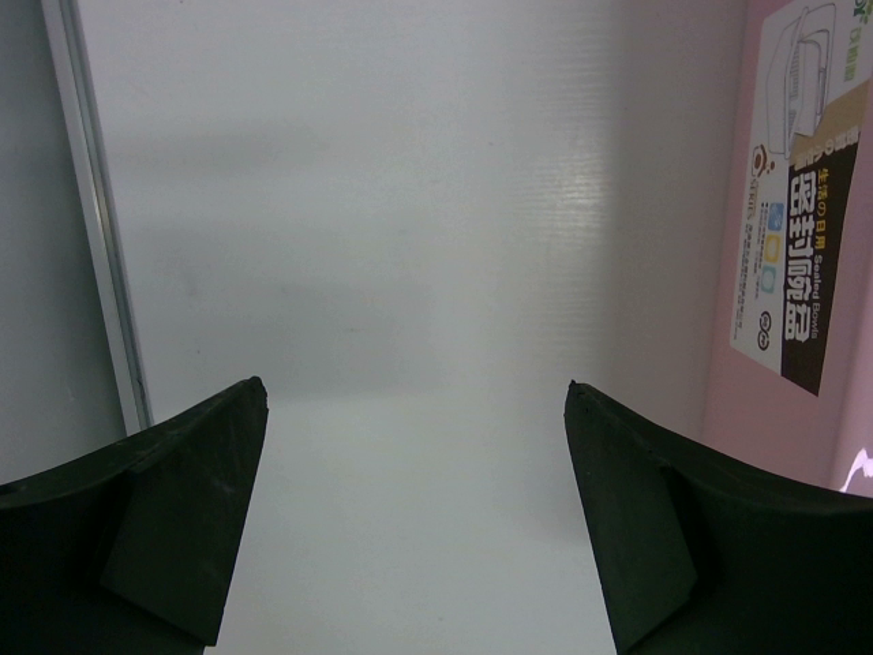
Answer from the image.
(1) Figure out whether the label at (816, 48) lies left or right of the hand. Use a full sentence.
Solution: The label at (816, 48) lies to the gripper's right.
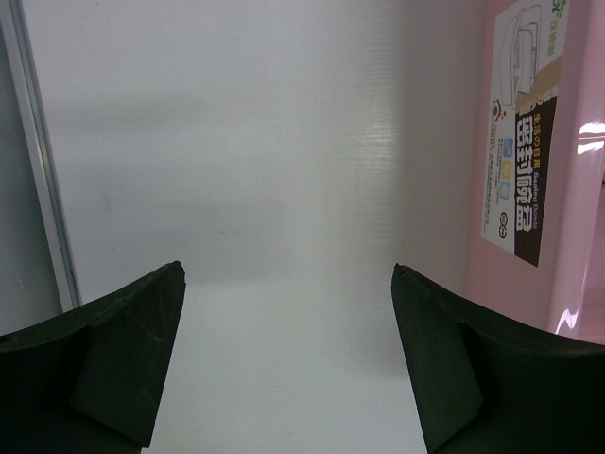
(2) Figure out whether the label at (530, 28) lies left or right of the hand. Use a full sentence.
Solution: The label at (530, 28) lies to the gripper's right.
